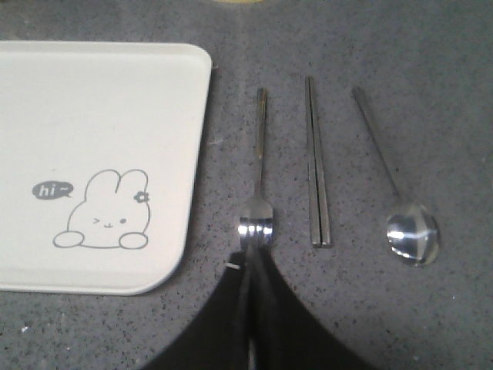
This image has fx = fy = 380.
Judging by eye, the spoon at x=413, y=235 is 10.7 inches from the camera.
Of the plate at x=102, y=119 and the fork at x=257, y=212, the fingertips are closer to the fork.
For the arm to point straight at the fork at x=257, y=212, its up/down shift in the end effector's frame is 2.1 inches down.
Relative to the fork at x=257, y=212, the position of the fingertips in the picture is lower.
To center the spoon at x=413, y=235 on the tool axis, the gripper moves 4.6 inches to the right and 2.5 inches down.
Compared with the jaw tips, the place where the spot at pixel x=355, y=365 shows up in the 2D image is lower.
